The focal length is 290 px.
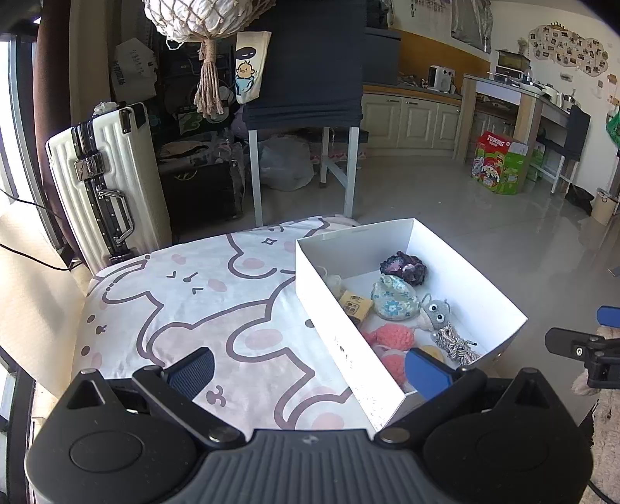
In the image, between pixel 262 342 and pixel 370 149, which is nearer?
pixel 262 342

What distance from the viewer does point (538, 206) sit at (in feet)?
4.737

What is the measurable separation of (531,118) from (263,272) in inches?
74.66

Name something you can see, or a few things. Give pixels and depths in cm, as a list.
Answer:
- yellow packet (355, 304): 49.0 cm
- grey crochet toy (434, 313): 45.2 cm
- white cardboard box (460, 267): 46.7 cm
- dark-covered chair (305, 62): 65.9 cm
- white suitcase (104, 182): 50.9 cm
- floral pouch (395, 297): 50.6 cm

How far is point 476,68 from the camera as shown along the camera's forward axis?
1976 mm

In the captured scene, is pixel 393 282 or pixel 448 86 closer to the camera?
pixel 393 282

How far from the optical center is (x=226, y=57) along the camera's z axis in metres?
1.117

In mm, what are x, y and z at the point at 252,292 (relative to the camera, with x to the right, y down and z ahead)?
(-109, 19, 550)

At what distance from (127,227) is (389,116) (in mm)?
1722

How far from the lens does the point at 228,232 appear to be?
104.1 cm

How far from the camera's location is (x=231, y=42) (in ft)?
3.525

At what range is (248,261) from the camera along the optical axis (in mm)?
625

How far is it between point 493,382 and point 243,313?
465 mm

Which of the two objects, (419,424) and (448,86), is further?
(448,86)

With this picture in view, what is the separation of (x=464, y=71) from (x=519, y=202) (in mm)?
1637

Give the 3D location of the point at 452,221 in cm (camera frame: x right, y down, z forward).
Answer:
(63.3, -26.9, 115.2)

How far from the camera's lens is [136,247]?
64.8 centimetres

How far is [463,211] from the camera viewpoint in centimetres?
124.3
